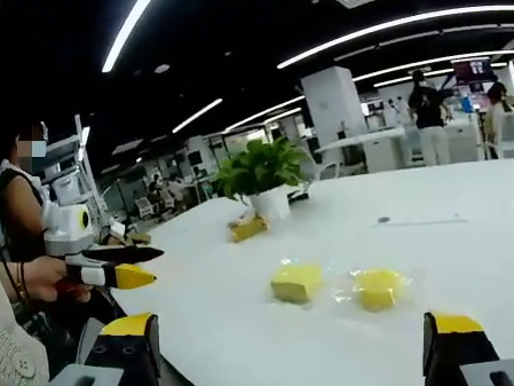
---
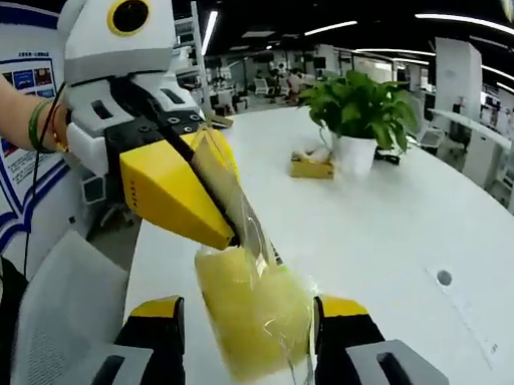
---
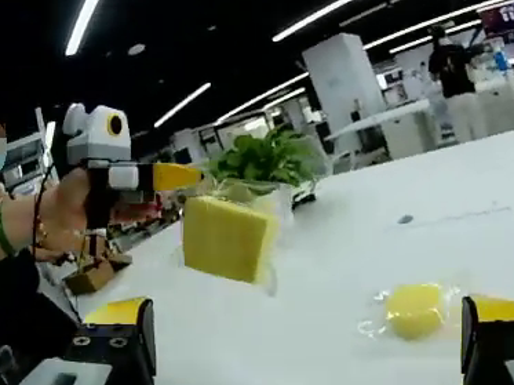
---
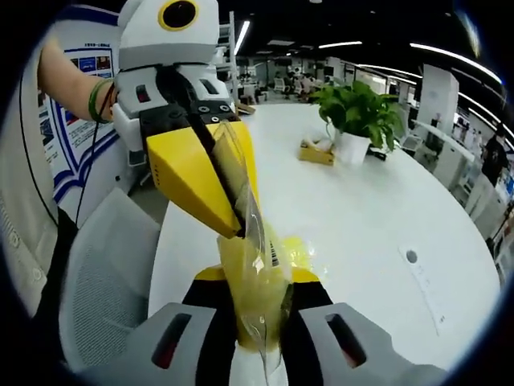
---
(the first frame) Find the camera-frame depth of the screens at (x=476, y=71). 185 centimeters
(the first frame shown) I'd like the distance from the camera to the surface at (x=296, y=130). 578 centimeters
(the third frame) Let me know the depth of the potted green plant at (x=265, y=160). 88 centimeters
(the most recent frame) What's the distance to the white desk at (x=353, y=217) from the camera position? 39 centimeters
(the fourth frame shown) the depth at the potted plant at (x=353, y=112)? 42 centimeters
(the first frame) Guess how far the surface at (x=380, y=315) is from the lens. 30 centimeters
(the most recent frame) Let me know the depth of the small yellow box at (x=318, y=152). 57 centimeters
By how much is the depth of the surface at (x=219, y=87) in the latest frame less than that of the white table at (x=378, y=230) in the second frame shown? 31 centimeters
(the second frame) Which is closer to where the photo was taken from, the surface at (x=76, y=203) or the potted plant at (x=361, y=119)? The potted plant at (x=361, y=119)
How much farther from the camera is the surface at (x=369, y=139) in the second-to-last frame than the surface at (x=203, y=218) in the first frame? 298 centimeters
